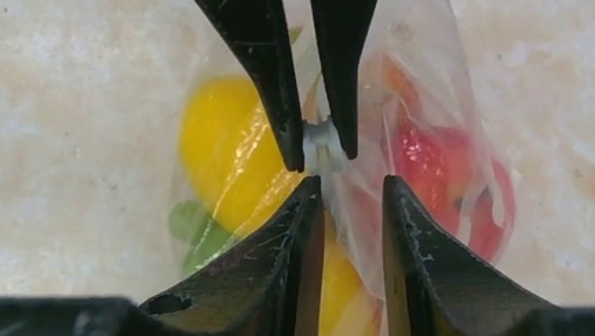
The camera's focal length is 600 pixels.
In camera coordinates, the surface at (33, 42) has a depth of 0.356 m.
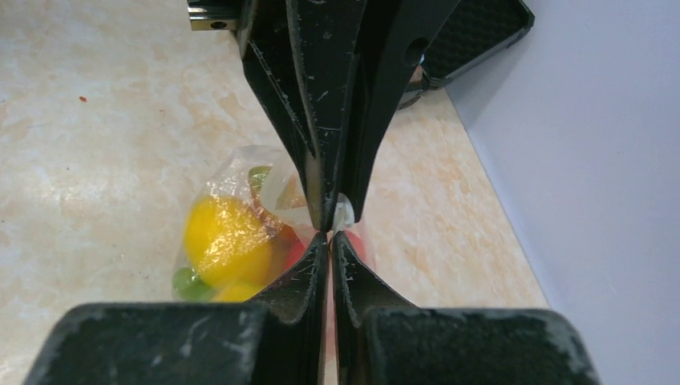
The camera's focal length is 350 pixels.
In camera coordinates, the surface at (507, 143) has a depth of 0.650 m.
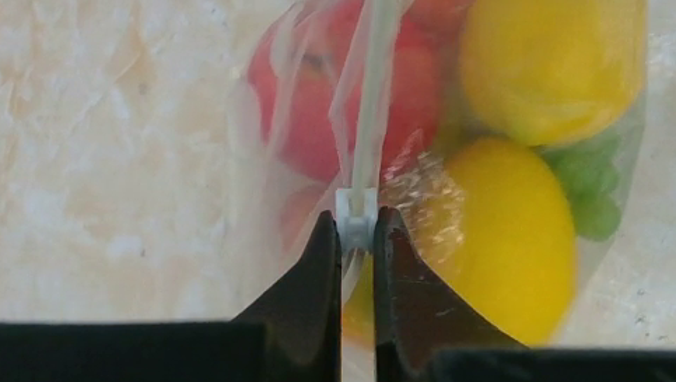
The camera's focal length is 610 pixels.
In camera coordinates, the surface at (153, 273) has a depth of 0.368 m.
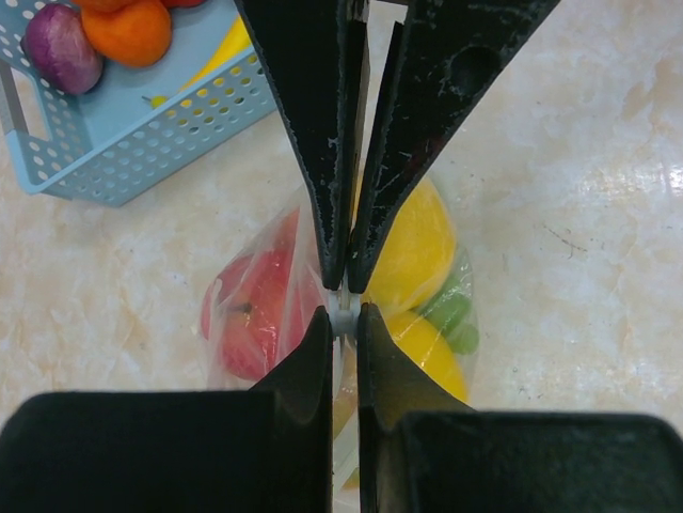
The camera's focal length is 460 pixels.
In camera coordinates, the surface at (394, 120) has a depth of 0.084 m.
